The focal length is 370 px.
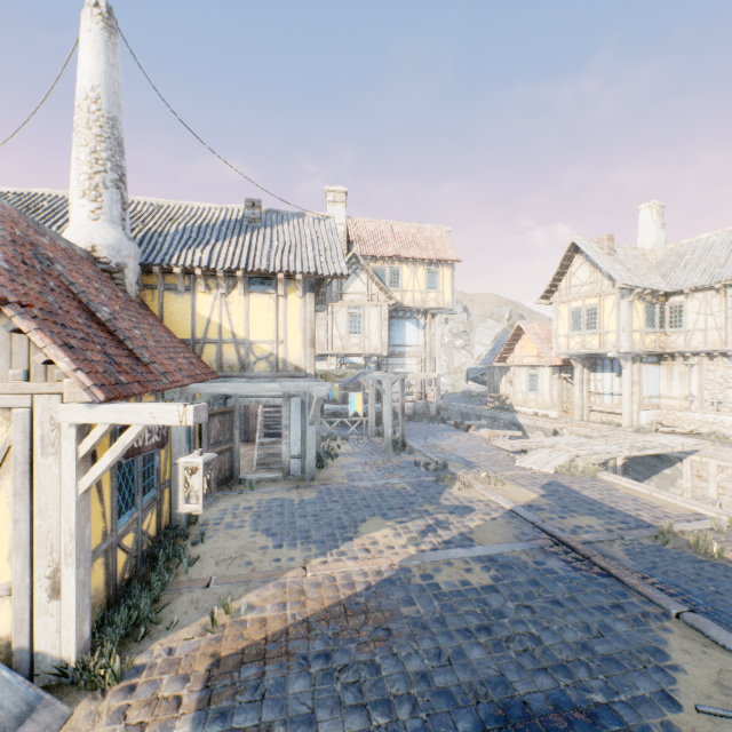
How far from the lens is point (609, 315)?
59.8 feet

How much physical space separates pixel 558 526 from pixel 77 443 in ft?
27.1

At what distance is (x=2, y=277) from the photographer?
12.2 ft

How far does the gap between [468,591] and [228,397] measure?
7622mm

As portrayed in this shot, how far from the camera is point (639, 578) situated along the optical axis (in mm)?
5734

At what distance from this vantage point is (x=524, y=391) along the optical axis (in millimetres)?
25734

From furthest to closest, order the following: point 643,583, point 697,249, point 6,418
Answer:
point 697,249
point 643,583
point 6,418

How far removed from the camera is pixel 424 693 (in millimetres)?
3680

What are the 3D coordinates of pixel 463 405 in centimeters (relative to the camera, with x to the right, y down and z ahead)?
(781, 315, 2923)

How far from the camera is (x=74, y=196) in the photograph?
849 cm

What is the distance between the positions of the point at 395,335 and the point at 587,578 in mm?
18379

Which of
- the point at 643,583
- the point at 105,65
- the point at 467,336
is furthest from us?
the point at 467,336

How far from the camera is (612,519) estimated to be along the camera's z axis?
25.7ft

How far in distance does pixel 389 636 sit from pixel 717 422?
20424 millimetres

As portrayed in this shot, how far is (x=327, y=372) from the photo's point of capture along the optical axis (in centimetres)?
1344

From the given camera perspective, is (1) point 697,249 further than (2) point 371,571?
Yes

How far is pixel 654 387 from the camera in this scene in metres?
19.3

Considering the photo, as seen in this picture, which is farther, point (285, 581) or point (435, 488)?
point (435, 488)

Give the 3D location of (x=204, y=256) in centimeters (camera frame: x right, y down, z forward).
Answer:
(-440, -297, 996)

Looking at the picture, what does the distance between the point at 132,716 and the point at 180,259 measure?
915cm

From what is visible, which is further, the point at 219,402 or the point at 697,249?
the point at 697,249

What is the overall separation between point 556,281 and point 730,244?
7359 mm

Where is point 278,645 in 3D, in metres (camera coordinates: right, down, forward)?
(-1.03, 3.30, 4.31)
